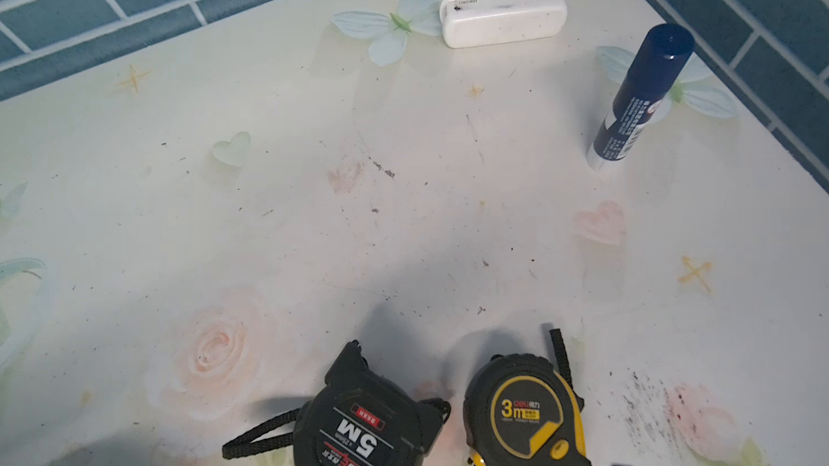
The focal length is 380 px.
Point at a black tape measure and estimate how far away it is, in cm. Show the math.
Position in the image: (521, 403)
Opposite edges: (465, 425), (582, 406)
Size in pixels = √((582 − 465)² + (425 − 406)²) = 119 px
Physical size ≈ 6.3 cm
Depth = focal length × physical size / size in pixels = 380 × 6.3 / 119 = 20.1 cm
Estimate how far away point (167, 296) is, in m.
0.278
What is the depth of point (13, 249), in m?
0.302
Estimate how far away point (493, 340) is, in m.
0.252
